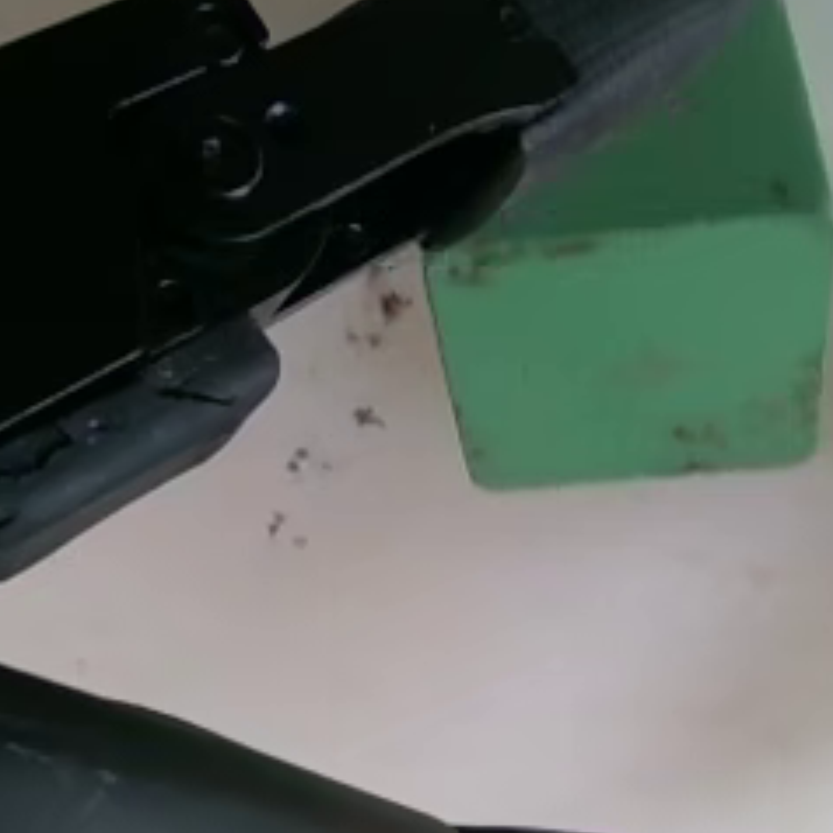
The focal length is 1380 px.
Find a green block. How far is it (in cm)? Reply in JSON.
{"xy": [631, 323], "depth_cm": 16.3}
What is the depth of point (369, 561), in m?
0.294
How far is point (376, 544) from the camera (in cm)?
28.8
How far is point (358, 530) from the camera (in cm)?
28.4
